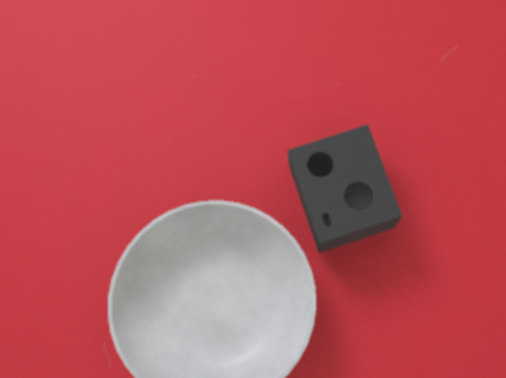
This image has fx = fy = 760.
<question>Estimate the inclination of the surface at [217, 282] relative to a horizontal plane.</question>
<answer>0°</answer>
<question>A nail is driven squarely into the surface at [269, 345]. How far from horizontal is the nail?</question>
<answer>55°</answer>
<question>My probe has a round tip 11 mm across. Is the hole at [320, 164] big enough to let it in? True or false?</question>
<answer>true</answer>
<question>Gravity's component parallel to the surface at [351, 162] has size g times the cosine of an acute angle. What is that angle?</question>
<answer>90°</answer>
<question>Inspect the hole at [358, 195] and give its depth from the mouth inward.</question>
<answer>9 mm</answer>
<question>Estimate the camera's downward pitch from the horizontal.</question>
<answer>76°</answer>
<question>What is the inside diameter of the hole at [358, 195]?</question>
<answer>24 mm</answer>
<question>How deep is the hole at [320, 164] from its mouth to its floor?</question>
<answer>22 mm</answer>
